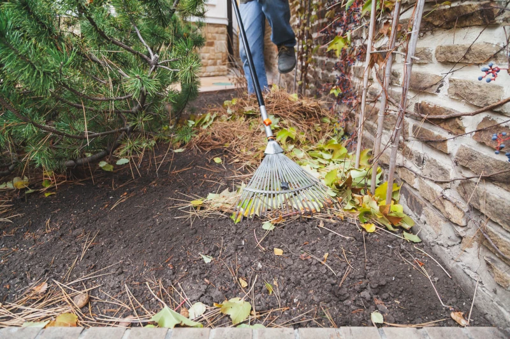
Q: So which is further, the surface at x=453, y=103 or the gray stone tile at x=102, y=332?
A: the surface at x=453, y=103
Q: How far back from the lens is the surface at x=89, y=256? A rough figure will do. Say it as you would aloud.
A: one thousand two hundred eighty-two millimetres
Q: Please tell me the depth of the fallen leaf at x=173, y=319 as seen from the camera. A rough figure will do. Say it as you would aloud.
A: one thousand twenty-six millimetres
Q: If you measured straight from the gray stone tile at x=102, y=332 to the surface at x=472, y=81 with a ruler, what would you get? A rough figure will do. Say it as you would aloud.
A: one thousand three hundred four millimetres
